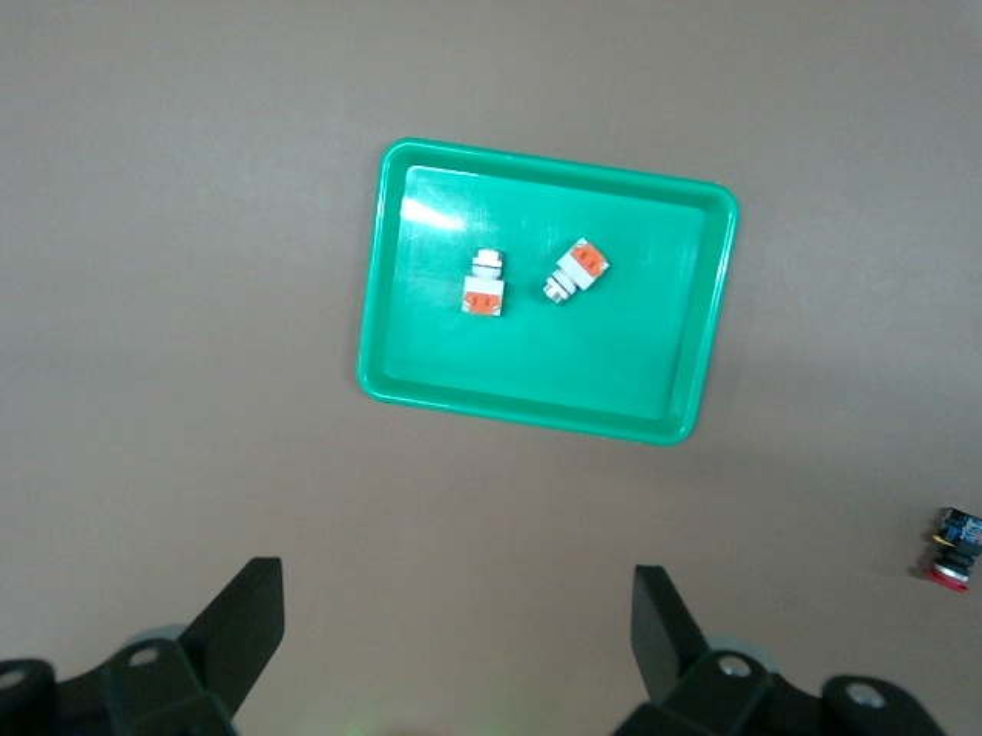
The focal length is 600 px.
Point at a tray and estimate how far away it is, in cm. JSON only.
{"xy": [660, 308], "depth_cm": 59.0}
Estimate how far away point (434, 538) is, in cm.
64.1
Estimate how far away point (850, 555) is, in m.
0.630
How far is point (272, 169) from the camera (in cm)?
57.7
